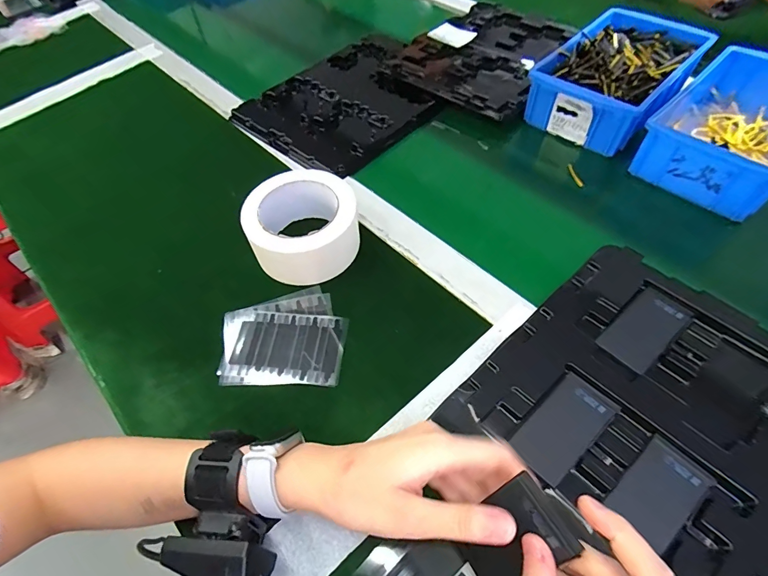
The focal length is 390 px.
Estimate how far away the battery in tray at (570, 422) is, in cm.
30.7
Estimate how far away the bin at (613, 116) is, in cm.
50.0
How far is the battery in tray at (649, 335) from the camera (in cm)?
34.7
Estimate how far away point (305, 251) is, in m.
0.383
